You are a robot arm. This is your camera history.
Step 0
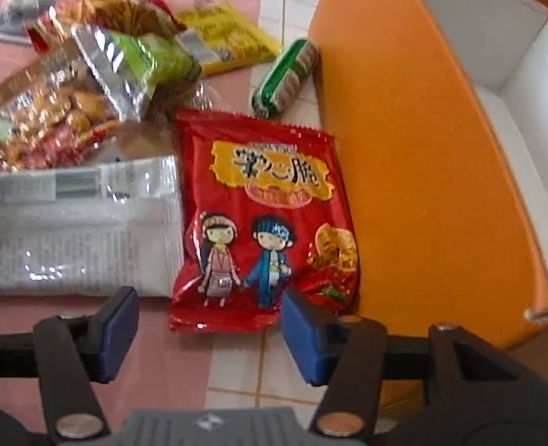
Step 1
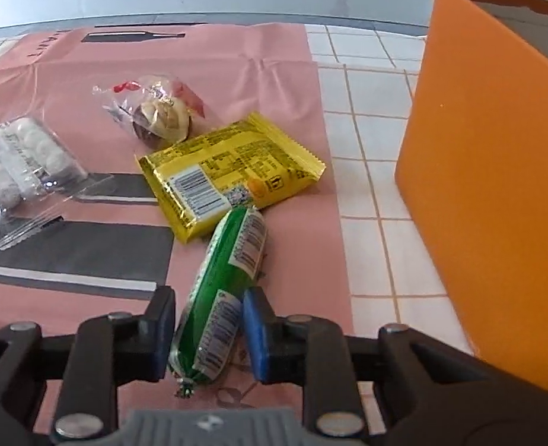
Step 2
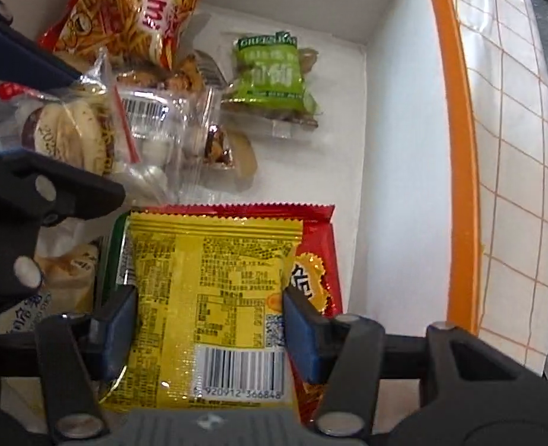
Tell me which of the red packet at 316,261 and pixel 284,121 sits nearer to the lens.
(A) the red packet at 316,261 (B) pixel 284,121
A
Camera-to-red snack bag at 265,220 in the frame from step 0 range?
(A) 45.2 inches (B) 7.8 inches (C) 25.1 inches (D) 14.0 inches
B
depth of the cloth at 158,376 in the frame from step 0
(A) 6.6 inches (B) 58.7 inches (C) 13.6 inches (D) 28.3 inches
A
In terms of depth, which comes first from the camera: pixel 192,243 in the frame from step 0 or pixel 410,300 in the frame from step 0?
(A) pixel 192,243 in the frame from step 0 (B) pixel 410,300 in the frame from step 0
B
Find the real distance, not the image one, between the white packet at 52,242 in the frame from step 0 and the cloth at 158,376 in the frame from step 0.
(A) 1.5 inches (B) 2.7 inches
B
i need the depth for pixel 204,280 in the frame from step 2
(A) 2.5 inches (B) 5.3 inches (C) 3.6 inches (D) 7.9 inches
B
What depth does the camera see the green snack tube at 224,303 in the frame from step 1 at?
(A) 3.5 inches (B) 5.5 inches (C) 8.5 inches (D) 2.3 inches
B
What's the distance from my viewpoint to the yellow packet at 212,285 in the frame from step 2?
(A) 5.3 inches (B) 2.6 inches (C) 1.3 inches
A
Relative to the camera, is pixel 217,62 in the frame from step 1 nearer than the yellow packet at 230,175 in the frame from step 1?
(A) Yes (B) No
B
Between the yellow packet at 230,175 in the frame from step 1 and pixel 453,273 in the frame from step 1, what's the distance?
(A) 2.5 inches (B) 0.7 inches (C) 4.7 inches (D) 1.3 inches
C
